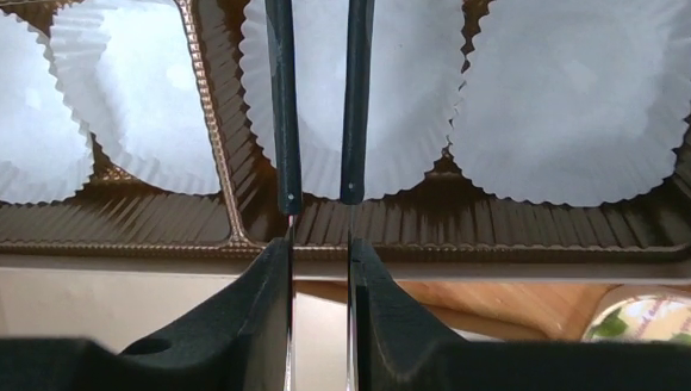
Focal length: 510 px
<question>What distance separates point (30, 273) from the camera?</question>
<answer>288 millimetres</answer>
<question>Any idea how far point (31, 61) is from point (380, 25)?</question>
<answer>147 millimetres</answer>
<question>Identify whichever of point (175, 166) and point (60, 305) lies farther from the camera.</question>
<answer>point (60, 305)</answer>
